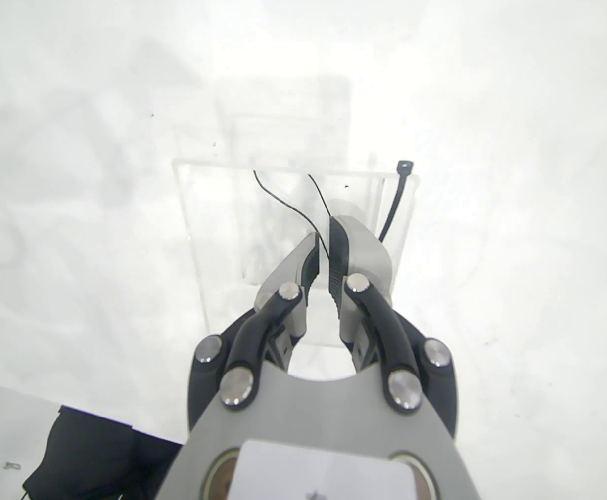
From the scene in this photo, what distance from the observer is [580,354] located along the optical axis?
6.12 inches

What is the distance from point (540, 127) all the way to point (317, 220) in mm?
123

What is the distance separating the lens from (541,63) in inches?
3.26

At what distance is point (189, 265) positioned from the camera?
16.2 centimetres

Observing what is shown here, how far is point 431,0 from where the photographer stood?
79 mm

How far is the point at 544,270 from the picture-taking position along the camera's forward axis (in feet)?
0.421

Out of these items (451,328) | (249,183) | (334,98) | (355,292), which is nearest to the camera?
(355,292)

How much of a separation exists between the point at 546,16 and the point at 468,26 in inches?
1.29

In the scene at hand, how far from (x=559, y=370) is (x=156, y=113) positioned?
0.328 meters

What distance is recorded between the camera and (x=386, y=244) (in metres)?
0.134

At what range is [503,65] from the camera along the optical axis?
8.5 cm

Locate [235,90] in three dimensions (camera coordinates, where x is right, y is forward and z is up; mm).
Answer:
(-33, 106, 80)

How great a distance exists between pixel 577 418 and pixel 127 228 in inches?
15.65

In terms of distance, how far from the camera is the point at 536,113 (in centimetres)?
9.2

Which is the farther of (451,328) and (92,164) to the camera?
(451,328)

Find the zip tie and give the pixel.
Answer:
(395, 199)

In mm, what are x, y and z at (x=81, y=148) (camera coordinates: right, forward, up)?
(-123, 131, 58)

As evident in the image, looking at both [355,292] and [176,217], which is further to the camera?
[176,217]
